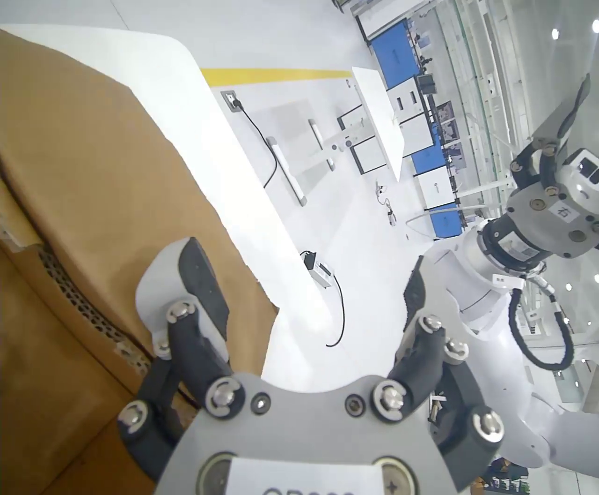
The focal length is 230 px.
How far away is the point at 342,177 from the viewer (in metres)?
2.285

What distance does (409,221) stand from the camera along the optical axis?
12.843 ft

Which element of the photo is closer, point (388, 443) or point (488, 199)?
point (388, 443)

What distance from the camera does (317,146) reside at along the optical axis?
194.9cm

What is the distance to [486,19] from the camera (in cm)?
379.0

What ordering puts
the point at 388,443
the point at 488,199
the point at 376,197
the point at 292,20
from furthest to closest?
the point at 488,199, the point at 376,197, the point at 292,20, the point at 388,443

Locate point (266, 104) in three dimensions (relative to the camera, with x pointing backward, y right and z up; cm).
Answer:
(-150.1, -25.1, 98.0)

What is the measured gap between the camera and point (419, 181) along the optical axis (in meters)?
4.535

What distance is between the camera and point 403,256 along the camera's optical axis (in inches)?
131.78

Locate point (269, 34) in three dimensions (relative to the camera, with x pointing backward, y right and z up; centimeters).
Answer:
(-173.7, -27.7, 174.7)

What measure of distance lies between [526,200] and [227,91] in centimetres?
149.4

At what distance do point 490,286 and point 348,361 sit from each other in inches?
65.01

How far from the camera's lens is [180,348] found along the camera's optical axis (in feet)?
0.243

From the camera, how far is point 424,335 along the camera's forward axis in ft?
0.261

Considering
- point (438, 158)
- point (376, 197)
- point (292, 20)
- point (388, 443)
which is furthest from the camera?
point (438, 158)

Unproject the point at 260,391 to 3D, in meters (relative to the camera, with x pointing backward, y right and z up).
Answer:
(-0.061, -0.012, -0.040)

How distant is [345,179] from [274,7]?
65.95 inches

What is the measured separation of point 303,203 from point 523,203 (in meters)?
1.439

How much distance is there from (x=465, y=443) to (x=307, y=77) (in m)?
2.661

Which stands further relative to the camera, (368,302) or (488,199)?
(488,199)

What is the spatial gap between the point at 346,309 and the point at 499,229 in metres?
1.677

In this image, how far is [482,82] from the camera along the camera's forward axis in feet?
14.278
